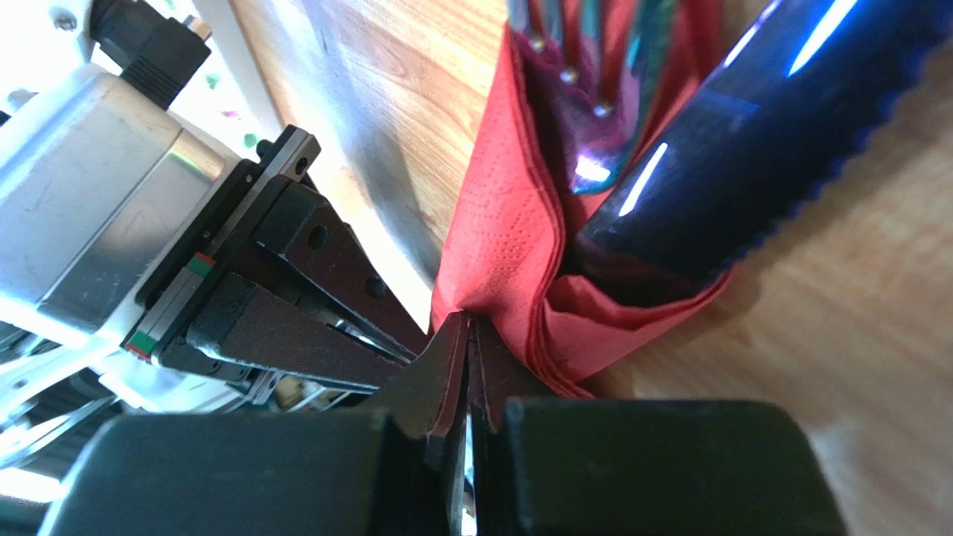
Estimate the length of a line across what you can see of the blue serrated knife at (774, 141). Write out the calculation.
Physical size ≈ 1.5 cm
Edge pixels: (704, 83), (824, 183)
Apparent size = sqrt((824 - 704)^2 + (183 - 83)^2) = 156 px
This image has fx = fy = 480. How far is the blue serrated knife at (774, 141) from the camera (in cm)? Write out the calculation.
Distance = focal length * physical size / apparent size = 480 * 1.5 / 156 = 4.6 cm
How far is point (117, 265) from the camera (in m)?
0.083
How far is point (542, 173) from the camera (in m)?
0.077
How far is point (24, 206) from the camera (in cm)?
7.3
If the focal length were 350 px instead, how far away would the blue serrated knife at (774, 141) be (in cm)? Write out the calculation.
Distance = focal length * physical size / apparent size = 350 * 1.5 / 156 = 3.4 cm
